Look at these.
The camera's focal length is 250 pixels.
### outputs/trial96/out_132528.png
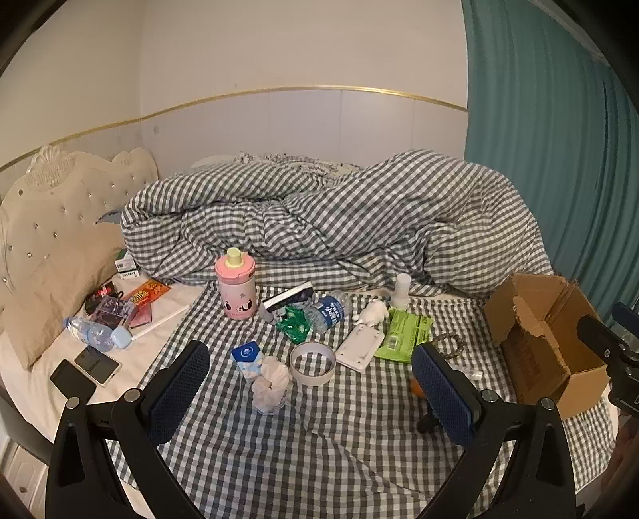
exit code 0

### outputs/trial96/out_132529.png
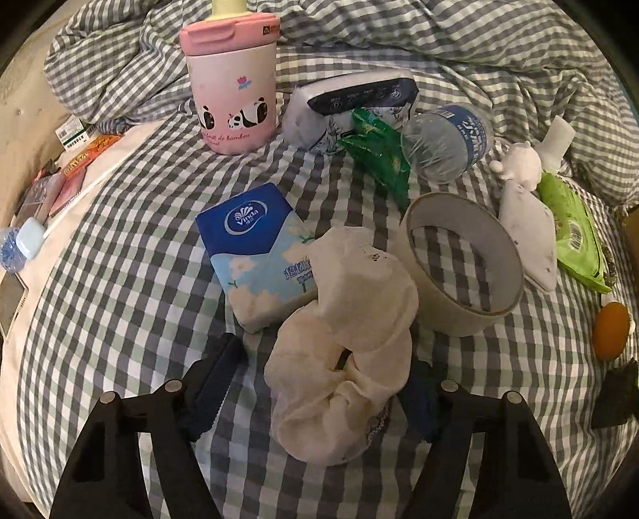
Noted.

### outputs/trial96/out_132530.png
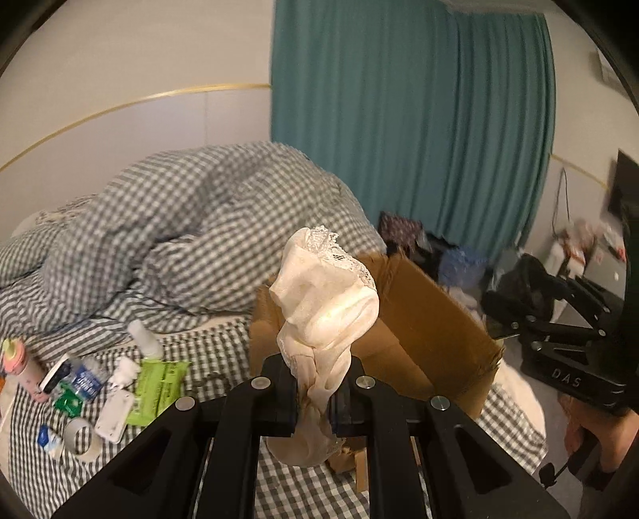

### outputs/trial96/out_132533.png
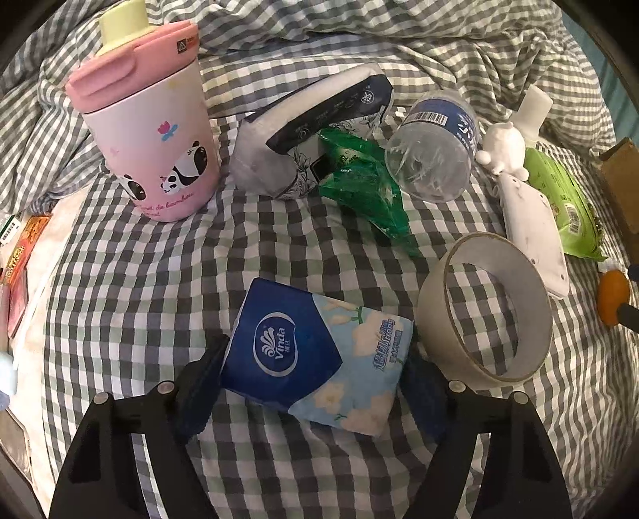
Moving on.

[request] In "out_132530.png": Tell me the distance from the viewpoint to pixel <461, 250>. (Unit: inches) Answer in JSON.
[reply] {"value_in": 63.6}
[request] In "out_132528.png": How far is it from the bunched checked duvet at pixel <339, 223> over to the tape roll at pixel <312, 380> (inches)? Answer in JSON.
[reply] {"value_in": 12.5}
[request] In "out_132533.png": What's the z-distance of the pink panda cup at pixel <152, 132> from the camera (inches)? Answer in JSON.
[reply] {"value_in": 3.8}
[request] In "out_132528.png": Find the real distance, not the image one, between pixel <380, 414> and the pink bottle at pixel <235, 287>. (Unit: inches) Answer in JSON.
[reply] {"value_in": 14.3}
